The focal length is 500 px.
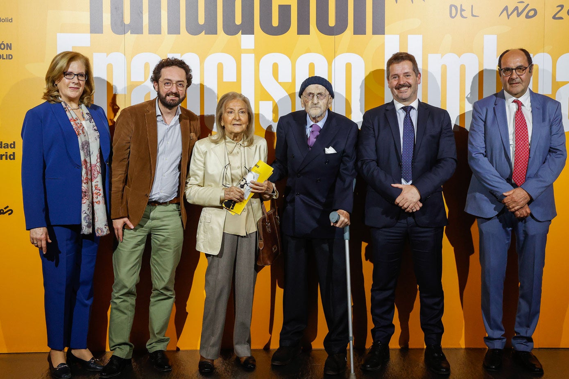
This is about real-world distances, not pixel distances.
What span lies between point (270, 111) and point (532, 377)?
2832mm

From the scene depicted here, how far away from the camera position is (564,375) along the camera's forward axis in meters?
3.65

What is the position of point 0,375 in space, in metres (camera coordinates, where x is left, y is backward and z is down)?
(2.10, -3.71, 1.38)

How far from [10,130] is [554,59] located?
4560 millimetres

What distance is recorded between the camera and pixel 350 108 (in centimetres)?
426

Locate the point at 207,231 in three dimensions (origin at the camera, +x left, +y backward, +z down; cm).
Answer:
(55, -362, 30)

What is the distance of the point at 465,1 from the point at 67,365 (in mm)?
4266

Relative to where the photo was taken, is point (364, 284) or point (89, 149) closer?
point (89, 149)

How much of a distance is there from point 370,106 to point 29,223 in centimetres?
278

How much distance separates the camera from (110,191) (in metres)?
3.74

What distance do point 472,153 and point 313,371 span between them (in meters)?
2.02

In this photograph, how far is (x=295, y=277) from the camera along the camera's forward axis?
3771 mm

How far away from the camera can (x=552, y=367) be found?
3.81 m

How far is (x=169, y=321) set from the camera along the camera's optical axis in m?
4.28

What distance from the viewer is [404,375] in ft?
11.9

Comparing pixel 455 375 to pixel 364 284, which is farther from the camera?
pixel 364 284

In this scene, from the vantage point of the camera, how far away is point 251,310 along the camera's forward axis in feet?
12.3

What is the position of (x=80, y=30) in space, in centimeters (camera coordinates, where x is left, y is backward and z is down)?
(169, -415, -131)

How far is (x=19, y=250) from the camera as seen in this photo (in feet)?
13.7

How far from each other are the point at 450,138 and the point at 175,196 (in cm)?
209
